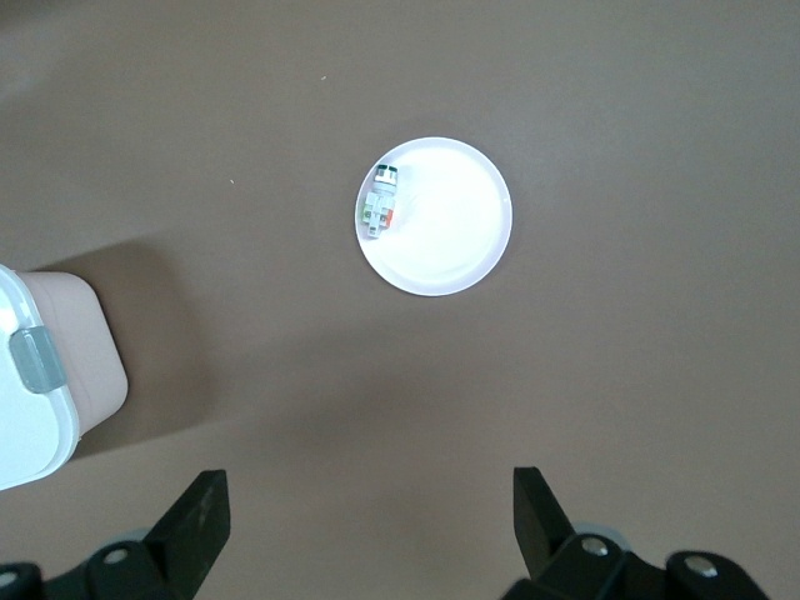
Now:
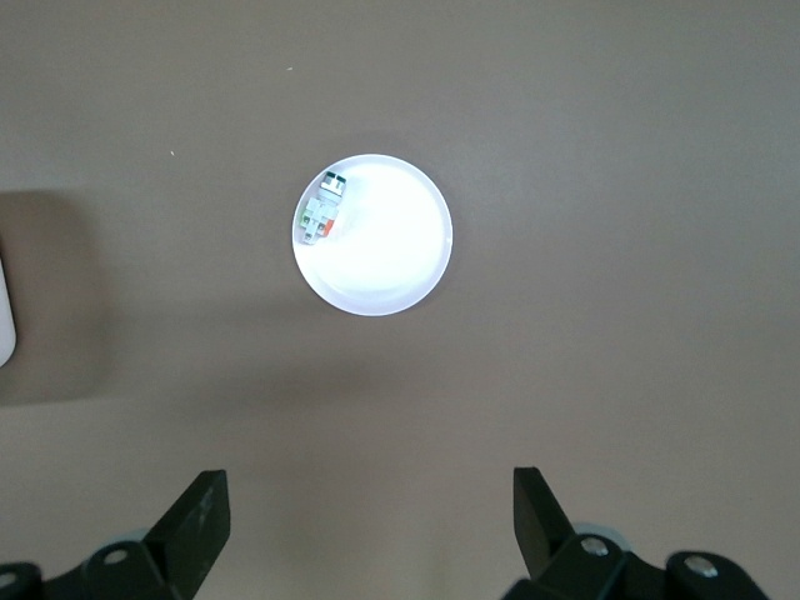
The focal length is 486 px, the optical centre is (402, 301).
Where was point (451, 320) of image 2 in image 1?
[526, 284]
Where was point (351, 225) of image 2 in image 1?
[411, 211]
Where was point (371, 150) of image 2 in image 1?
[416, 135]
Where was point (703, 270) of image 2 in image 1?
[778, 179]
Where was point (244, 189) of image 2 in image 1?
[303, 200]
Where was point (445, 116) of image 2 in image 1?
[480, 87]
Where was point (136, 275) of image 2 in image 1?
[221, 301]
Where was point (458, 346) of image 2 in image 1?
[537, 308]
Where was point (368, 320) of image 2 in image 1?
[441, 301]
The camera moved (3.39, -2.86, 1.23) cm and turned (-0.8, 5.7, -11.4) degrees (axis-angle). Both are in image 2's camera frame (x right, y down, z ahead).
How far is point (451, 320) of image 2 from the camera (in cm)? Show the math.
Match in image 1: (526, 284)
Lens distortion: small
Corrected for the turn = (526, 284) rotated by (0.8, -5.7, 11.4) degrees = (477, 297)
Shift in x = 477 - 451 = 26 px
Pixels from centre = 477 - 402 = 75 px
Depth = (focal length * move right - pixels from centre * move ahead) / shift = (486 * 3.39 - 75 * 1.23) / 26 = (1647.54 - 92.25) / 26 = 1555.29 / 26 = 59.8 cm
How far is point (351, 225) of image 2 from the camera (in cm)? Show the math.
Match in image 1: (411, 211)
Lens distortion: small
Corrected for the turn = (411, 211) rotated by (0.8, -5.7, 11.4) degrees = (381, 203)
Shift in x = 381 - 351 = 30 px
Pixels from centre = 381 - 402 = -21 px
Depth = (focal length * move right - pixels from centre * move ahead) / shift = (486 * 3.39 - (-21) * 1.23) / 30 = (1647.54 - (-25.83)) / 30 = 1673.37 / 30 = 55.8 cm
